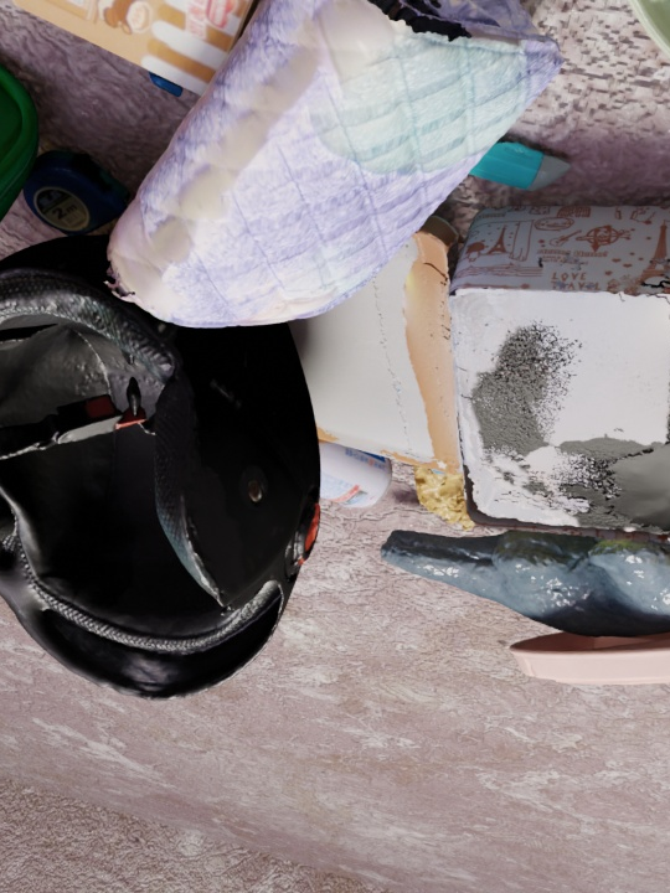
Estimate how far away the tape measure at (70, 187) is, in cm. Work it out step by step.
Edge pixels: (34, 162), (110, 228)
Physical size ~ 6.0 cm
Apparent size = sqrt((110 - 34)**2 + (228 - 162)**2) = 101 px
Focal length ~ 1140 px
Depth = focal length * physical size / apparent size = 1140 * 6.0 / 101 = 67.7 cm
